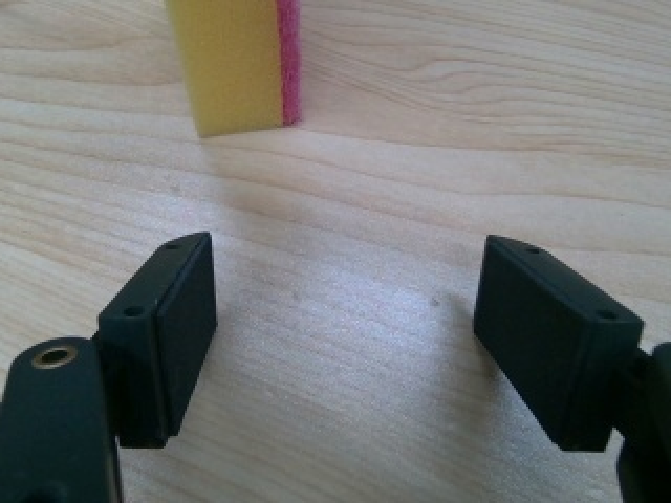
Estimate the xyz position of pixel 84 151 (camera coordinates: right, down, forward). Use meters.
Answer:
(-0.073, -0.029, 0.129)

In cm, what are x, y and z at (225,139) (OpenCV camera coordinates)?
(-3.3, -3.3, 13.4)

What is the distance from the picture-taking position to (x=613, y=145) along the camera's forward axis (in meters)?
0.14

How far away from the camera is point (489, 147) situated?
137 mm

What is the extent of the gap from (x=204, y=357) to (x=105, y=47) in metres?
0.12

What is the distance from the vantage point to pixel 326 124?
0.454 feet

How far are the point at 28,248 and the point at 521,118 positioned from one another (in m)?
0.15

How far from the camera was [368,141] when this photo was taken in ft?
0.45

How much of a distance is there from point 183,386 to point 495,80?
0.14 m

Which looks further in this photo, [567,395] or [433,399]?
[433,399]

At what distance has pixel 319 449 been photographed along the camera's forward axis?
9.5 cm

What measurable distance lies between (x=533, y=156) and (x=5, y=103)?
6.40 inches

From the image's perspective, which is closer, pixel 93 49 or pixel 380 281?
pixel 380 281

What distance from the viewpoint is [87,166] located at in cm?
12.6

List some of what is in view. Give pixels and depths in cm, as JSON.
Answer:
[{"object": "sponge", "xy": [235, 63], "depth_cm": 11.3}]

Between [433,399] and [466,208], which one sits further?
[466,208]

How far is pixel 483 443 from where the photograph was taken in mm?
98

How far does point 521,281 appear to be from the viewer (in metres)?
0.08
